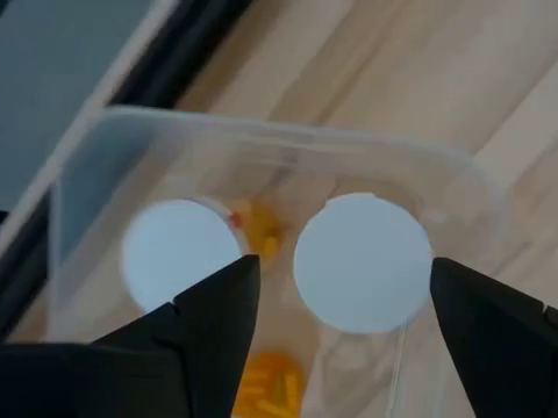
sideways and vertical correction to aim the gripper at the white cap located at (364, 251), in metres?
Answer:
0.004 right, 0.004 up
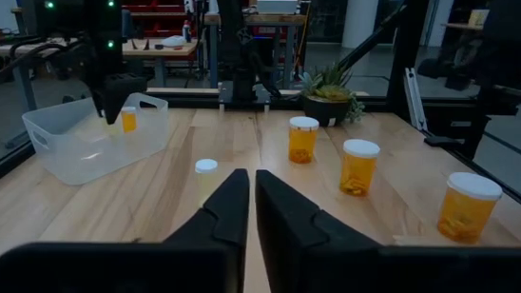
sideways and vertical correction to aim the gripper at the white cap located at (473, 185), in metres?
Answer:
0.252 right, 0.109 down
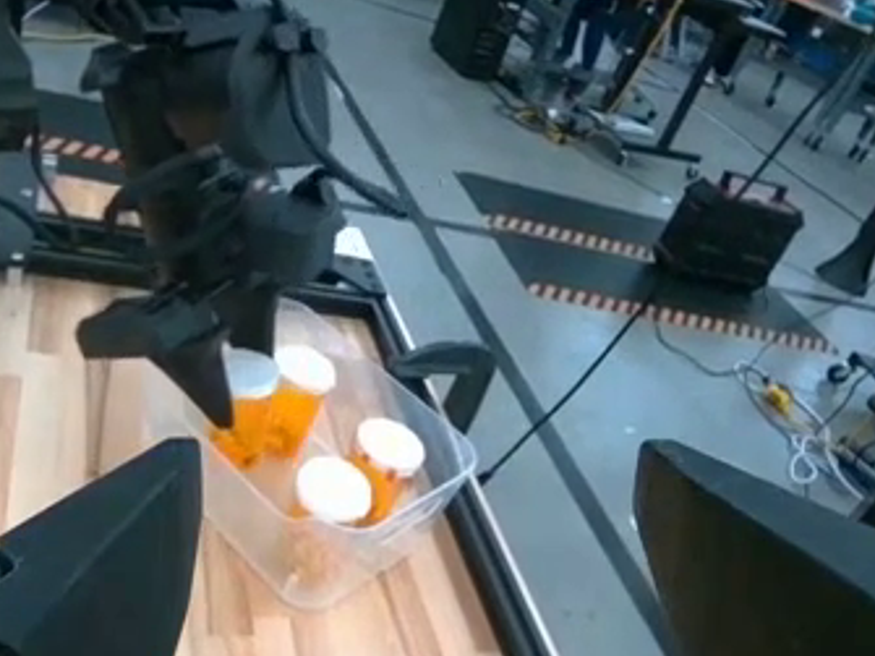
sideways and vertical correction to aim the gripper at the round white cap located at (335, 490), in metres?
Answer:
0.019 left, 0.207 down
